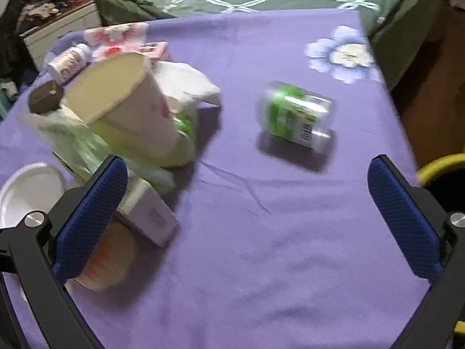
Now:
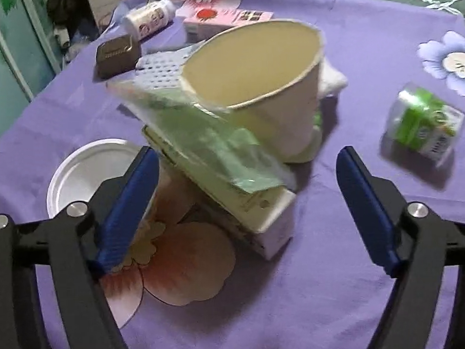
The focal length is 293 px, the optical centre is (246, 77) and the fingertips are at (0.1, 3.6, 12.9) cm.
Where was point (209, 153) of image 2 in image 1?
[80, 158]
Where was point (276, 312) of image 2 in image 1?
[172, 289]
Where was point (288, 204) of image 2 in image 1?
[143, 192]
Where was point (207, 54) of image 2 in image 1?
[82, 86]
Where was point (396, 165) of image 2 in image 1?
[275, 157]
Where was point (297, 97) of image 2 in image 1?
[137, 108]
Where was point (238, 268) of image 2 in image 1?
[138, 255]
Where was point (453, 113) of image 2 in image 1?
[315, 101]
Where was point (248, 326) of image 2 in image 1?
[153, 303]
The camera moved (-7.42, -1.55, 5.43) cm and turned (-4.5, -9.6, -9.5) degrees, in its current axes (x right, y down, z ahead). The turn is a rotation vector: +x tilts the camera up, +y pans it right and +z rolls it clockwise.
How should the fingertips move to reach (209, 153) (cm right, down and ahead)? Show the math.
Same point in image 1: (80, 158)
Lens distortion: too large to triangulate
Depth by eye ≈ 13.8 cm
Right of the camera = (x - centre x) * depth / focal length = (209 - 246) * 13.8 / 293 = -1.7 cm
Down from the camera = (y - centre y) * depth / focal length = (153 - 77) * 13.8 / 293 = 3.6 cm
From the fingertips = (right, down, depth) - fingertips = (-1.7, 3.6, 13.8) - (0.1, 3.6, 12.9) = (-1.8, 0.0, 0.9) cm
Between the fingers? maybe
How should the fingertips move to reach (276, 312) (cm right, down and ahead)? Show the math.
Same point in image 1: (172, 289)
Lens distortion: too large to triangulate
Depth by eye ≈ 15.0 cm
Right of the camera ≈ 2.0 cm
Down from the camera ≈ 16.0 cm
From the fingertips = (right, down, depth) - fingertips = (2.0, 16.0, 15.0) - (0.1, 3.6, 12.9) = (1.9, 12.4, 2.1) cm
Between the fingers? no
